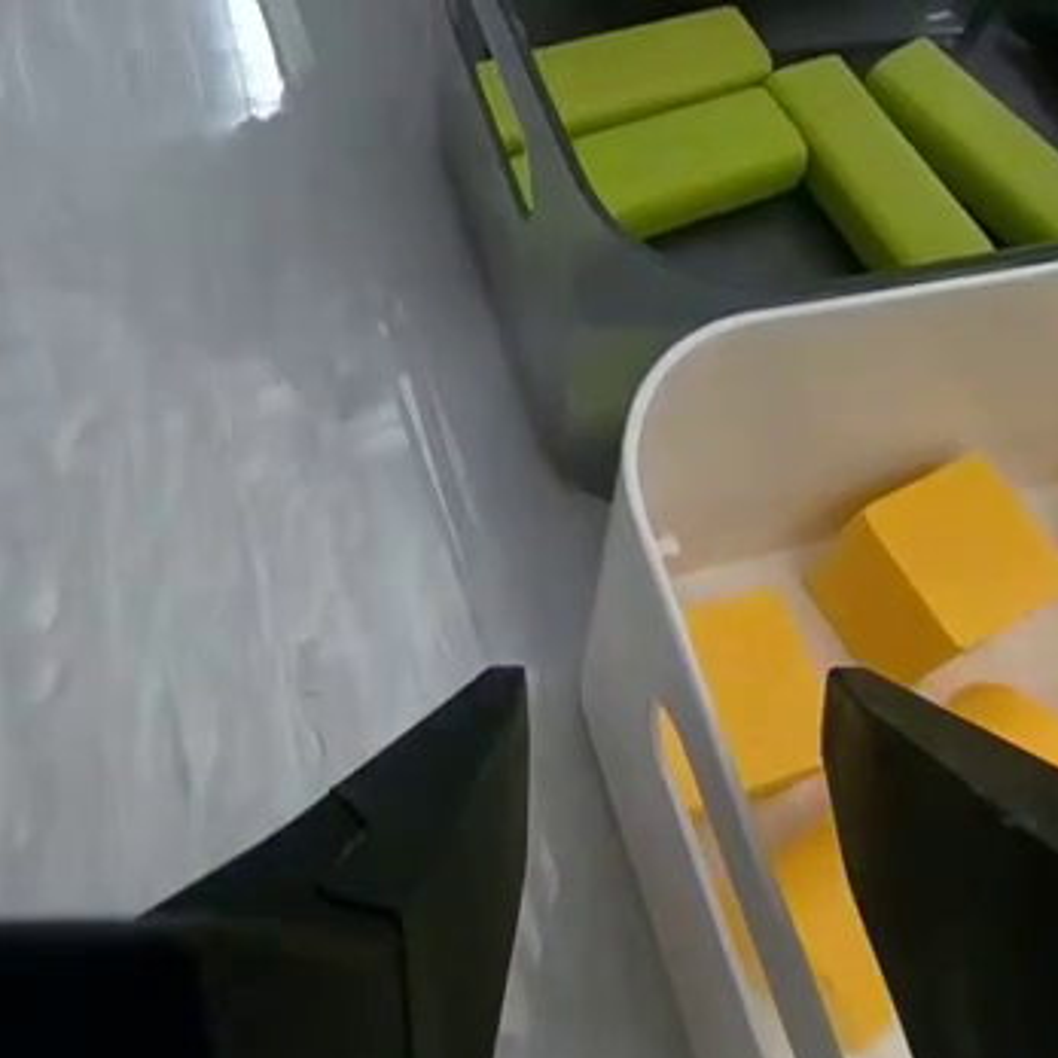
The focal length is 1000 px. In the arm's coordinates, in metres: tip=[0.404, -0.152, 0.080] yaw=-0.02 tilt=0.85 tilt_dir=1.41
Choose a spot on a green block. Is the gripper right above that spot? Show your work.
Green block: pixel (900, 218)
Where the gripper would land: (560, 862)
Error right in the image ≈ 0.076 m
Error up in the image ≈ 0.144 m
Image right, in the arm's axes = (cos(yaw), sin(yaw)) = (cos(-0.02), sin(-0.02)) = (1.000, -0.020)
Image up, in the arm's axes = (-sin(yaw), cos(yaw)) = (0.020, 1.000)
Move = error right * image right + error up * image up = 0.076 * (1.000, -0.020) + 0.144 * (0.020, 1.000) = (0.079, 0.142) m
Goal = tip + move = (0.404, -0.152) + (0.079, 0.142) = (0.483, -0.010) m
Length of the move = sqrt(0.079^2 + 0.142^2) = 0.162 m
Lined up (within 0.02 m)? 0.162 >= 0.02, so no
